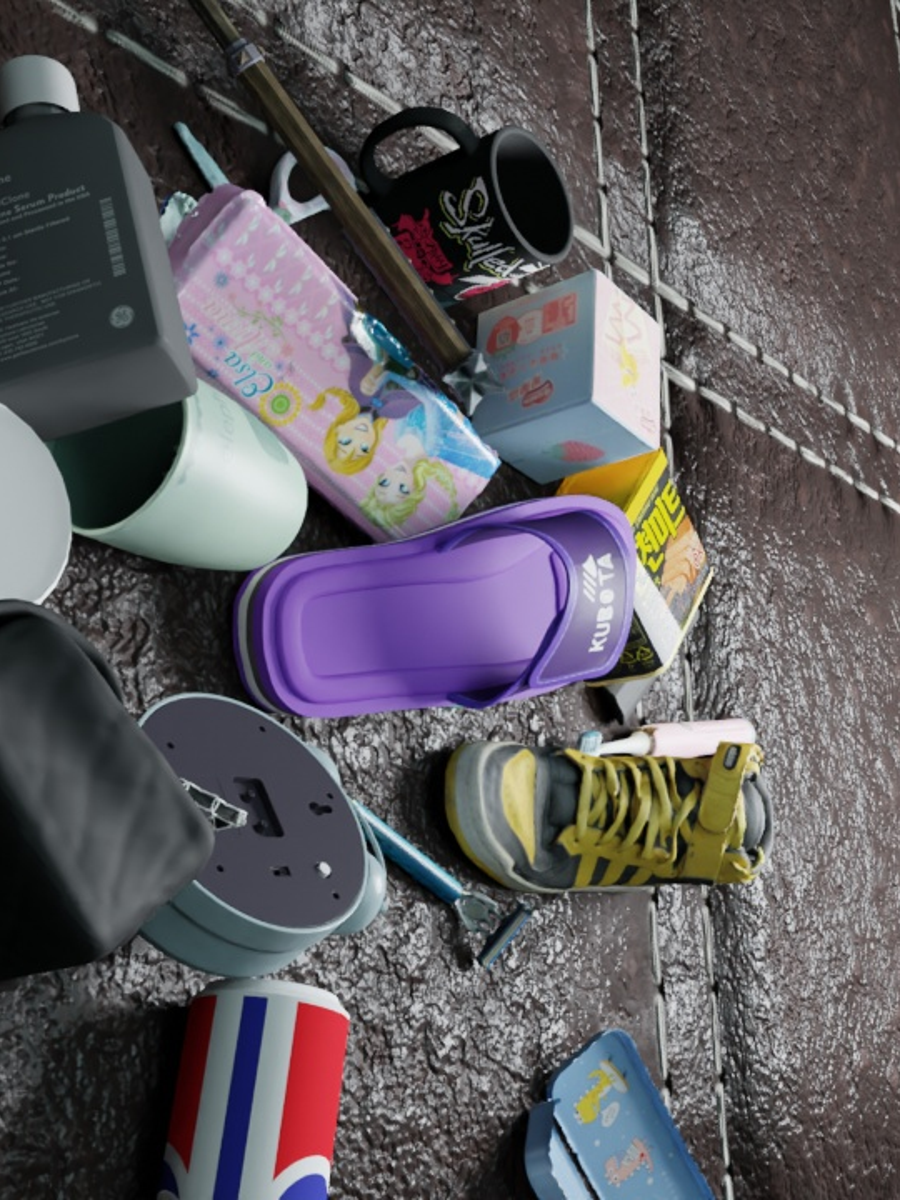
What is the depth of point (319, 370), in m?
0.75
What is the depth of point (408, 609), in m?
0.76
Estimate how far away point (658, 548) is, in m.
0.96
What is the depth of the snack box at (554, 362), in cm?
96.6
